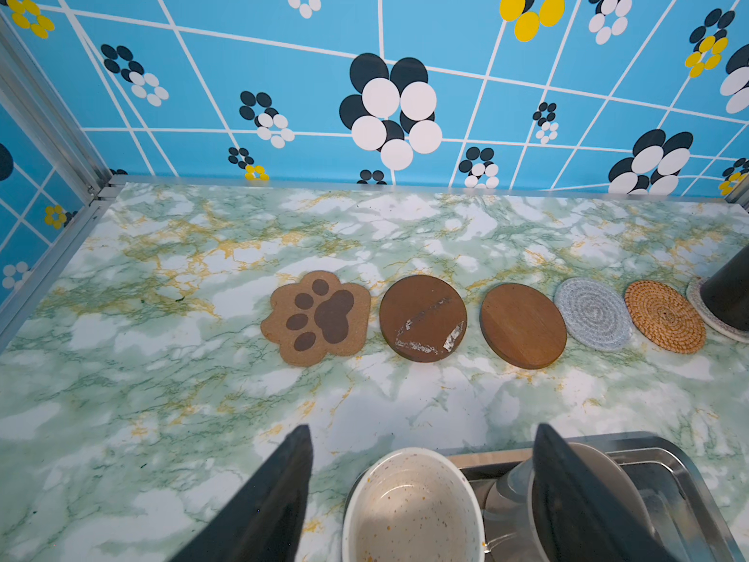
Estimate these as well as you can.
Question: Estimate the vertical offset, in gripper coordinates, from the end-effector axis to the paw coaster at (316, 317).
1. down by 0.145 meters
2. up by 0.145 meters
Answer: 1

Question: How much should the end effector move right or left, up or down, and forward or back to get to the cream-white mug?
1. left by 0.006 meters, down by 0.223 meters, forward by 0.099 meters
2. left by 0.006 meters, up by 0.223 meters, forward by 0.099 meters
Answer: 1

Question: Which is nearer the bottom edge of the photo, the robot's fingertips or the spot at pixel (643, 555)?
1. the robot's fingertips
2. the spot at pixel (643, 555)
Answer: 2

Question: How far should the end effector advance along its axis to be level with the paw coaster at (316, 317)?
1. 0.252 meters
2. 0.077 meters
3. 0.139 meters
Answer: 1

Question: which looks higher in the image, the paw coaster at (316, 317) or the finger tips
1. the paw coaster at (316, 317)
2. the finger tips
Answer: 1

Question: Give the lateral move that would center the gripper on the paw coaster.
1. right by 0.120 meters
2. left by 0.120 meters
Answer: 2

